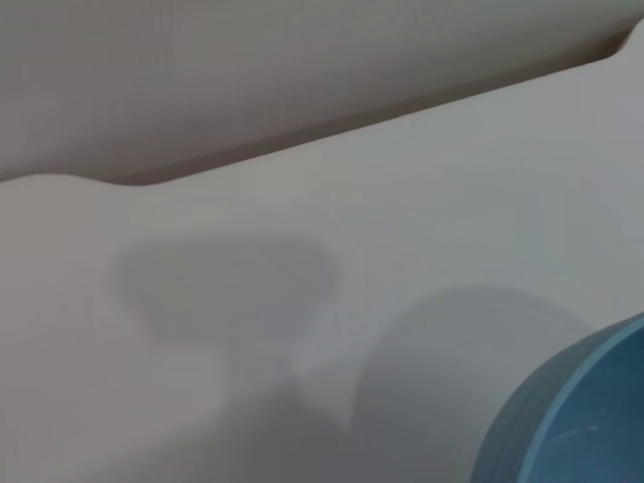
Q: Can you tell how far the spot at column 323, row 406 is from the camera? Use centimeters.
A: 27.6 cm
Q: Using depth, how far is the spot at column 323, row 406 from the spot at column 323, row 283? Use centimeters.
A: 6.0 cm
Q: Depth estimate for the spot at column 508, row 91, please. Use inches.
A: 14.9 in
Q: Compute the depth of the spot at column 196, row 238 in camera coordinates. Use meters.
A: 0.307 m
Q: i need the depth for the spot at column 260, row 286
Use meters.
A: 0.299 m
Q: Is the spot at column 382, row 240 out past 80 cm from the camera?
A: no
